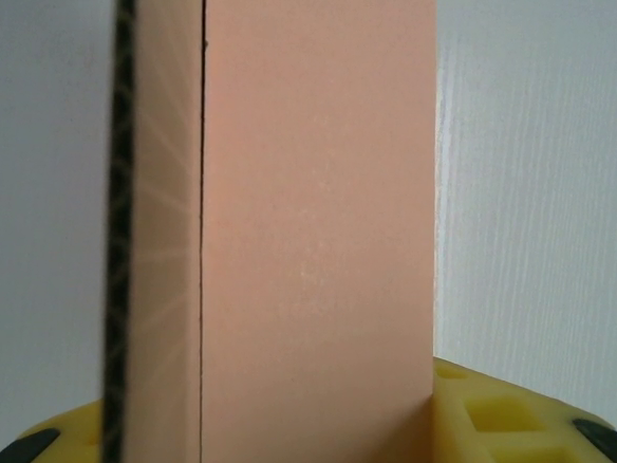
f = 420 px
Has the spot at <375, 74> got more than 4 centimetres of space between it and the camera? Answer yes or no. yes
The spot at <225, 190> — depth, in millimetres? about 65 millimetres
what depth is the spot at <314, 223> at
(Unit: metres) about 0.068 metres
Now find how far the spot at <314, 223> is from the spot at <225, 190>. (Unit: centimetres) about 1.5 centimetres
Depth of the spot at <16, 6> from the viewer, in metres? about 0.148 metres
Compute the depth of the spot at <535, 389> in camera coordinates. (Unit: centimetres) about 20.0 centimetres
